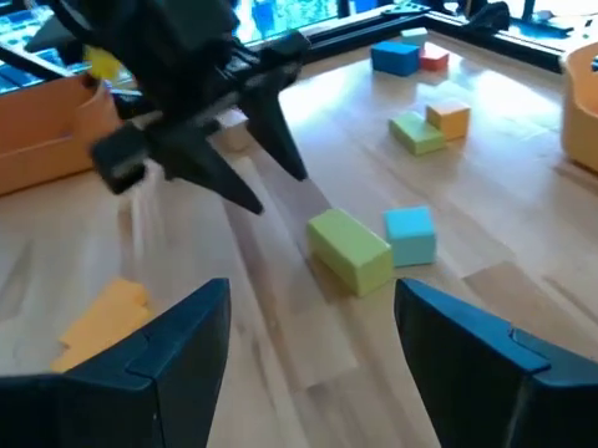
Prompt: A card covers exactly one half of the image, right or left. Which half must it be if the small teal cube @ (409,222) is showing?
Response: Left

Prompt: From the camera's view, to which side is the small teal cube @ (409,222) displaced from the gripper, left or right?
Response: Right

